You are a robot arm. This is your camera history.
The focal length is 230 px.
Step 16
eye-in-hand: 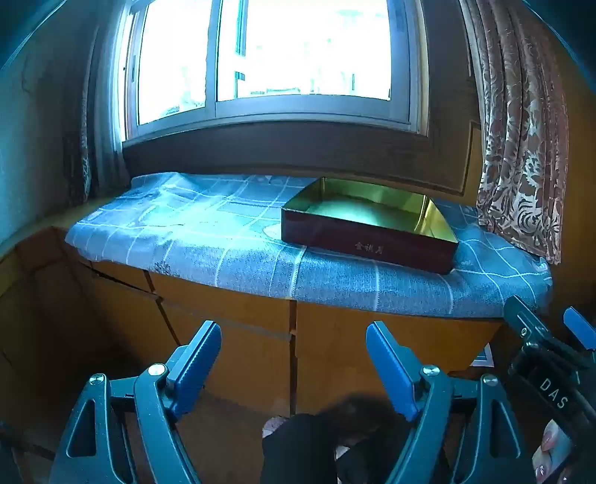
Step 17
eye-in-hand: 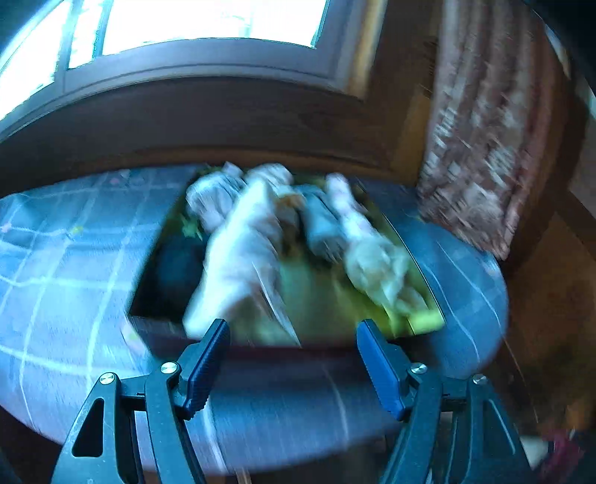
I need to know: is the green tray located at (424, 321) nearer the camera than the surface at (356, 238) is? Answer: yes
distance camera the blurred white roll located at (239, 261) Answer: about 0.159 metres
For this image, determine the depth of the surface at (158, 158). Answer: about 0.364 metres
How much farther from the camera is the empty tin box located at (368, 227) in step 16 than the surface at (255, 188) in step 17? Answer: 0.087 metres
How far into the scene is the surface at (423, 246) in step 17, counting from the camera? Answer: about 0.352 metres
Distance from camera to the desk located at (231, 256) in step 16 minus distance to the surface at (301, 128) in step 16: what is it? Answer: about -0.330 metres
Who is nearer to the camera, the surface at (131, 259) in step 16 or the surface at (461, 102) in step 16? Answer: the surface at (131, 259) in step 16
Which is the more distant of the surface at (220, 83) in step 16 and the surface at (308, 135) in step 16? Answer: the surface at (220, 83) in step 16
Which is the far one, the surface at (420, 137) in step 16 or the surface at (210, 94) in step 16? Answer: the surface at (210, 94) in step 16
